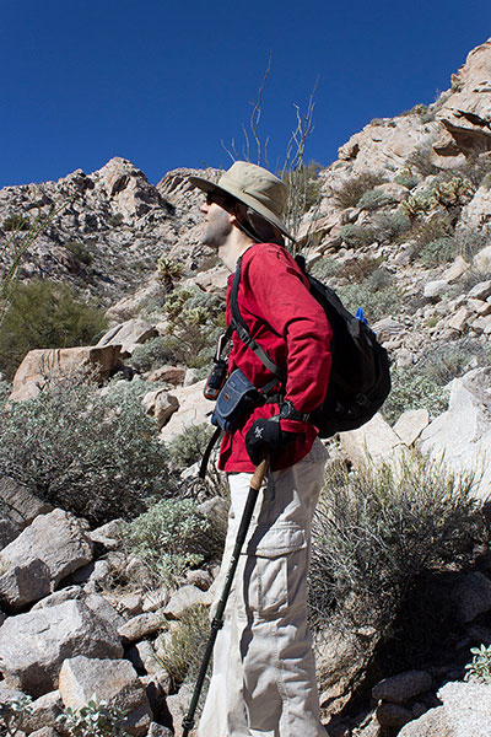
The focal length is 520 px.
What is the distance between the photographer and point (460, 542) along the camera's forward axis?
9.09 ft

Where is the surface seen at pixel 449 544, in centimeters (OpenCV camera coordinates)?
(107, 93, 274)

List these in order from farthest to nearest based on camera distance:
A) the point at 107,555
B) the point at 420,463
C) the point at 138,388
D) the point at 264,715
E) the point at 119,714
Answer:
1. the point at 138,388
2. the point at 107,555
3. the point at 420,463
4. the point at 119,714
5. the point at 264,715

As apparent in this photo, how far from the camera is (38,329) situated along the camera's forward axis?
44.5 ft

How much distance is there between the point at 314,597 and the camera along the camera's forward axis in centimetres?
261

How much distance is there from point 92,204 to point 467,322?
3857cm

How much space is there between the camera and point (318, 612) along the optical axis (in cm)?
256

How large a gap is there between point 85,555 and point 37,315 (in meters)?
11.4

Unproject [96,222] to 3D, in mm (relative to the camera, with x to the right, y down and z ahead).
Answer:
(-10731, -10466, 37562)

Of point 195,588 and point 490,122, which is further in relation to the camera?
point 490,122

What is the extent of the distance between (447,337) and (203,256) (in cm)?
2095

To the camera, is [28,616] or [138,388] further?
[138,388]

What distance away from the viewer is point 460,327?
685 cm

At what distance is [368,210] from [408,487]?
14.4 metres

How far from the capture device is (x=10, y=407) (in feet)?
17.4

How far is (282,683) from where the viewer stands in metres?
1.63

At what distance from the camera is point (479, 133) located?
46.4 ft

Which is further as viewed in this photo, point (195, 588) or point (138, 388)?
point (138, 388)

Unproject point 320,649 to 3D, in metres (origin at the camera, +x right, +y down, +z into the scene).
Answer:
(0.35, 1.32, 2.45)

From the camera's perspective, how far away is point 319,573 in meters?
2.65

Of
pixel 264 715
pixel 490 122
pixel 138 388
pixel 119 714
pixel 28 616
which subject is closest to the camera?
pixel 264 715

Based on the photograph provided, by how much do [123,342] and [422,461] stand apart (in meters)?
10.6

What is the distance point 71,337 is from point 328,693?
13177 mm
